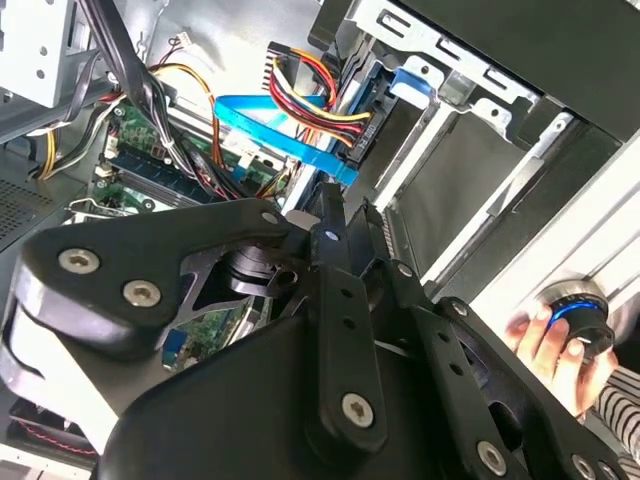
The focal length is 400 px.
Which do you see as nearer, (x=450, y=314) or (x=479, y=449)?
(x=479, y=449)

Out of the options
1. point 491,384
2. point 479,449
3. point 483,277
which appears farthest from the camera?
point 483,277

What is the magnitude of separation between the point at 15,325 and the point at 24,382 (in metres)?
0.013

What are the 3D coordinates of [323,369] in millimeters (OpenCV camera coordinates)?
(1, 22, 67)

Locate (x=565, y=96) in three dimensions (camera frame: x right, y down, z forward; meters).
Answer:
(0.094, -0.054, 0.149)

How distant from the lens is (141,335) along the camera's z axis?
6.5cm

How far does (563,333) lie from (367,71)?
0.340 m

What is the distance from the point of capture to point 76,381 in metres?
0.064

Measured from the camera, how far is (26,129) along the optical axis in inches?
8.36

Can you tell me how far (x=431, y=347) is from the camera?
87 mm

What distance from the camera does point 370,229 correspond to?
14.3 cm

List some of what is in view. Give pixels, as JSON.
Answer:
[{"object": "blue ring", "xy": [563, 310]}]

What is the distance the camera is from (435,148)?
1.088 feet

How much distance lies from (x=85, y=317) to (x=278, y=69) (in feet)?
0.492

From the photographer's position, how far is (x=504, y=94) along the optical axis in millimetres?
155

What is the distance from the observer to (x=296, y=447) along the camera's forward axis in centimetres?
6.0

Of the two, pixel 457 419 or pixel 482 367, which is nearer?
pixel 457 419

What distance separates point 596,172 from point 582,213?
246 mm
